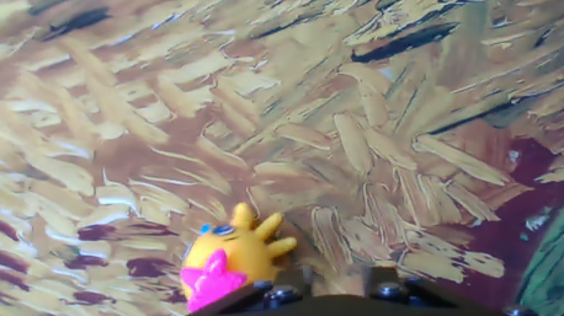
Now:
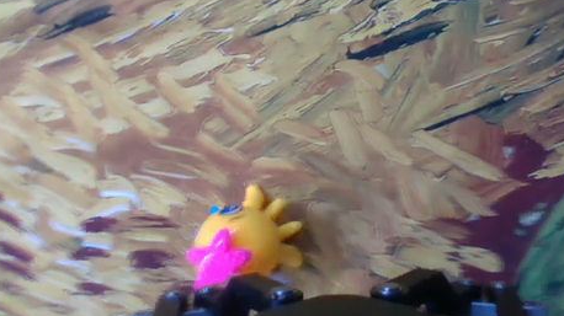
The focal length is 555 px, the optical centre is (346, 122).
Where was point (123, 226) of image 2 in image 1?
[121, 234]
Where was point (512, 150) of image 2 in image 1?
[519, 154]
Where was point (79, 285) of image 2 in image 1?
[75, 295]
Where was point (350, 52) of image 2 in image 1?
[355, 54]
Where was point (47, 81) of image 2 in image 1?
[42, 85]
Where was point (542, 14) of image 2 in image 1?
[550, 15]
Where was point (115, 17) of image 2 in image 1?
[113, 19]
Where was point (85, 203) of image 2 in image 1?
[82, 211]
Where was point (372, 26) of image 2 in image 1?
[377, 28]
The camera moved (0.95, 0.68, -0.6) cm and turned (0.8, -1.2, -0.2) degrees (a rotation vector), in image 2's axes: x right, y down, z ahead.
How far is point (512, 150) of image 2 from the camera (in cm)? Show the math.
In image 1: (519, 154)
Lens distortion: small
Without the rotation = (519, 154) rotated by (-0.8, 1.2, 0.2) degrees = (532, 163)
Disparity in x = 532 - 512 = 20 px
Pixels from centre = 532 - 346 = 186 px
Depth = (focal length * move right - pixels from centre * move ahead) / disparity = (555 * 0.95 - 186 * (-0.6)) / 20 = (527.25 - (-111.6)) / 20 = 638.85 / 20 = 31.9 cm
